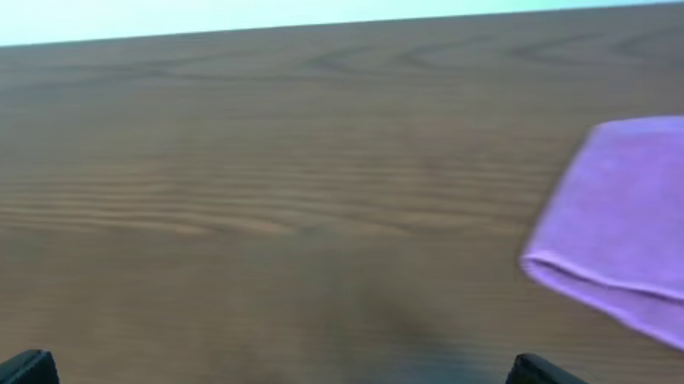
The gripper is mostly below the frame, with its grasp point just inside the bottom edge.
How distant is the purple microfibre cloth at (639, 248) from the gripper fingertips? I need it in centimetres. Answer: 28.6 cm
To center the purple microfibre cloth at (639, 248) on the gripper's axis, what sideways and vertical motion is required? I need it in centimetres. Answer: right: 21.4 cm / down: 7.4 cm
